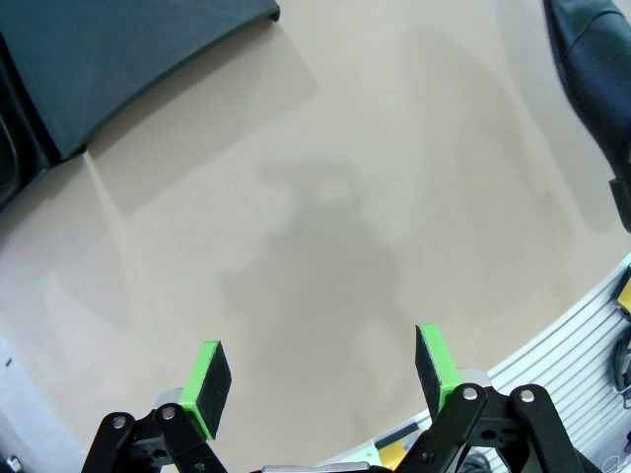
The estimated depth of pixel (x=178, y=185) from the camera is 30.6 cm.
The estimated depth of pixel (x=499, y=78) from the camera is 29.9 cm.
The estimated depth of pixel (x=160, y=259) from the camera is 31.3 cm.
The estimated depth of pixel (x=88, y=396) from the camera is 33.0 cm.
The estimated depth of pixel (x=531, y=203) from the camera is 31.5 cm.
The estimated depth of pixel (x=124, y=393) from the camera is 33.0 cm.
